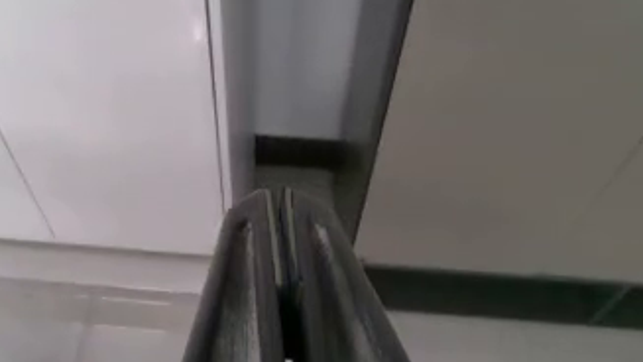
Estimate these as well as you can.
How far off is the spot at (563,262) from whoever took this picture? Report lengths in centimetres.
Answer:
111.9 centimetres
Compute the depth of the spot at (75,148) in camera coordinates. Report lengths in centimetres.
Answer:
83.4 centimetres
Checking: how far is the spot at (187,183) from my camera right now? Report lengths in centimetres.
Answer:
91.0 centimetres
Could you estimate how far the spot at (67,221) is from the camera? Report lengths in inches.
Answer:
39.1 inches
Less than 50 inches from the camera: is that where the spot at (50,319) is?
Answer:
yes
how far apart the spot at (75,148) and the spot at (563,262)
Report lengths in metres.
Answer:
0.803 metres
